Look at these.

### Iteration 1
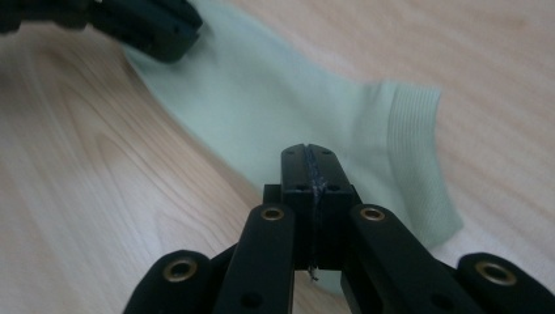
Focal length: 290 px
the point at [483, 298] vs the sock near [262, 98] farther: the sock near [262, 98]
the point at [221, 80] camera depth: 15.9 centimetres
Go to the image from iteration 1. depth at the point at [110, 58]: 17.8 centimetres
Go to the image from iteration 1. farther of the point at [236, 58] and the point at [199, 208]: the point at [236, 58]

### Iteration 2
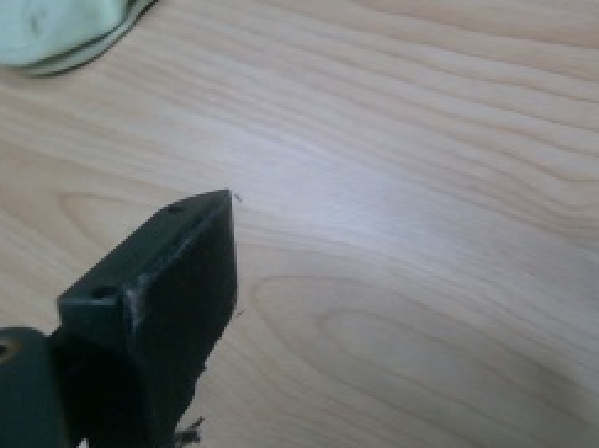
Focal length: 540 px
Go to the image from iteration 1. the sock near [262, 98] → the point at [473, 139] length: 10.9 centimetres
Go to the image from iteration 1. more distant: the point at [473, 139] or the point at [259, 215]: the point at [473, 139]
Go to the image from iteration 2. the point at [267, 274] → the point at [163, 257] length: 7.7 centimetres
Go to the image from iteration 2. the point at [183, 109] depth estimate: 19.2 centimetres
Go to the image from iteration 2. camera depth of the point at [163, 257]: 7.6 centimetres
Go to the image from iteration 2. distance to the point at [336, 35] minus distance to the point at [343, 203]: 3.6 centimetres
